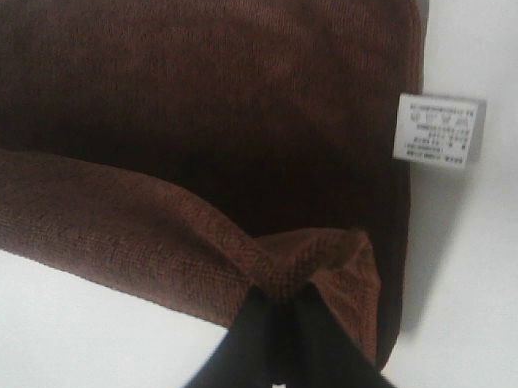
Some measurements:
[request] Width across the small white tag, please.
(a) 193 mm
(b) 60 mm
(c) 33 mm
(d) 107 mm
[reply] c
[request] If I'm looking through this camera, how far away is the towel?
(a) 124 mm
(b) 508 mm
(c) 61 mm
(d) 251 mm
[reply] d
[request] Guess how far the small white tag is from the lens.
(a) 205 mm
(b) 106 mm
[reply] a
